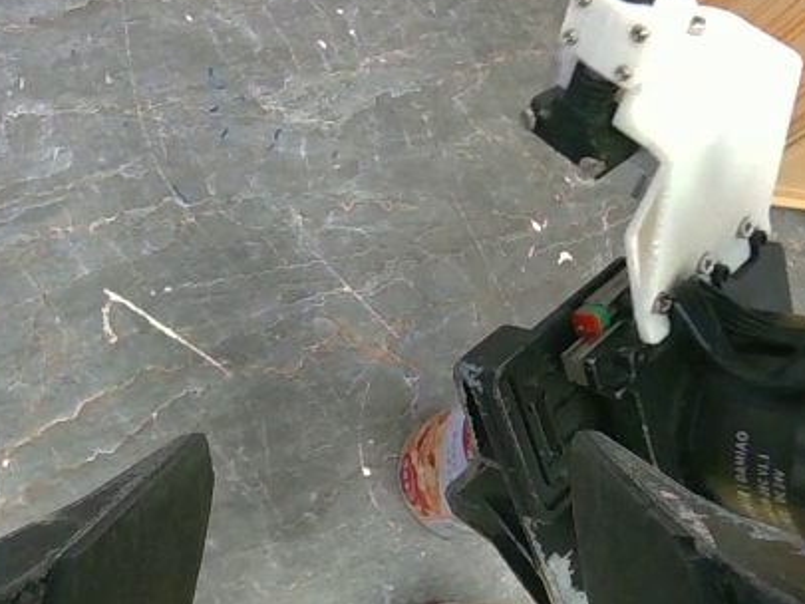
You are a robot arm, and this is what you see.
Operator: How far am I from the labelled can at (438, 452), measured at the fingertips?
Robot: 8 in
